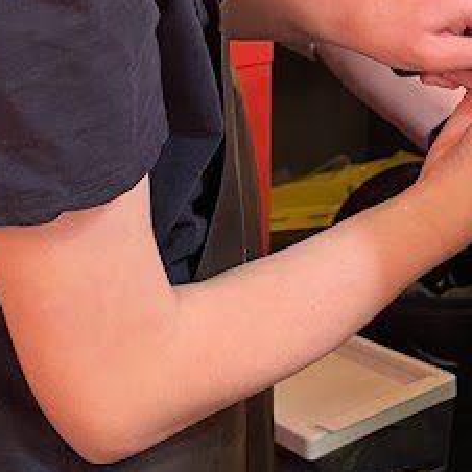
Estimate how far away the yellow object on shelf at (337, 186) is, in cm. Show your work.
Edge pixels: (268, 214), (414, 166)
Actual size ≈ 30.3 cm
Size in pixels = √((414 − 268)² + (214 − 166)²) = 154 px
Focal length ≈ 1330 px
Distance = focal length × actual size / size in pixels = 1330 × 30.3 / 154 = 261.7 cm
